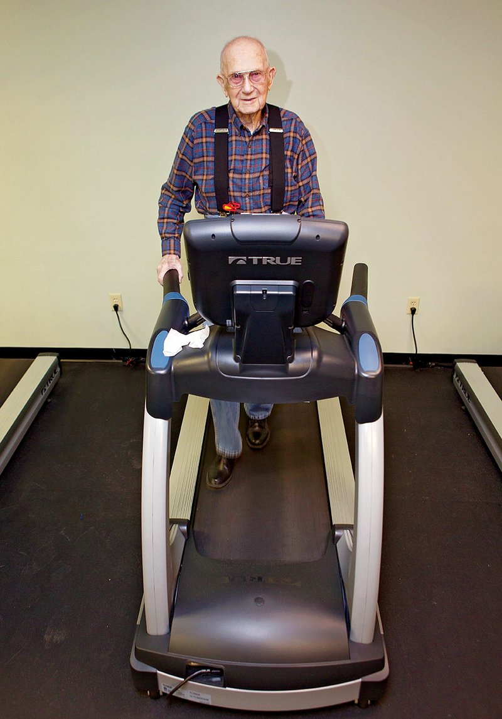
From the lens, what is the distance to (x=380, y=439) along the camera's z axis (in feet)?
4.02

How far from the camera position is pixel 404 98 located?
2156 millimetres

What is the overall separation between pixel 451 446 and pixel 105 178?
2.08 metres

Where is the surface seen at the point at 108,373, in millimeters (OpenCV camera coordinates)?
(-817, 79, 2807)

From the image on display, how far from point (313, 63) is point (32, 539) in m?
2.24

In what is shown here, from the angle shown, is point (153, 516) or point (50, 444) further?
point (50, 444)

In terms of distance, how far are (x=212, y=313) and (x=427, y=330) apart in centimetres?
196

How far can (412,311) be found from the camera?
2689mm

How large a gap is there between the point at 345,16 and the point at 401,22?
234mm

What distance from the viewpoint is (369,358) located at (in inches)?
46.4

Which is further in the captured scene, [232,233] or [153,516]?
[153,516]

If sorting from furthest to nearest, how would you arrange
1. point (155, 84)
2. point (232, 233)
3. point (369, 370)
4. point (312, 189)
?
point (155, 84) > point (312, 189) > point (369, 370) > point (232, 233)

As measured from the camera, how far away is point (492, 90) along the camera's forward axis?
214 centimetres

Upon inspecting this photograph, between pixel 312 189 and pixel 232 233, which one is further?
pixel 312 189

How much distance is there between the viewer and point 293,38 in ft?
6.69

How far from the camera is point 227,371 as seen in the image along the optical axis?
3.79 ft

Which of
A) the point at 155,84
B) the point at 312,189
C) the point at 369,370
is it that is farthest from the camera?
the point at 155,84

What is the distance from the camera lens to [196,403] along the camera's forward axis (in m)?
2.39

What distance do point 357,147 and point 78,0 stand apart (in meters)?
1.33

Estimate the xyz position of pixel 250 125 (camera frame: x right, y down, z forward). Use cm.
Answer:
(0, -79, 167)

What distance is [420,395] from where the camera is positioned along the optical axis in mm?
2586

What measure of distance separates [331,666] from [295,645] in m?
0.10

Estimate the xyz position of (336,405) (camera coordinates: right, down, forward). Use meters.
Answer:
(0.42, 0.22, 2.40)
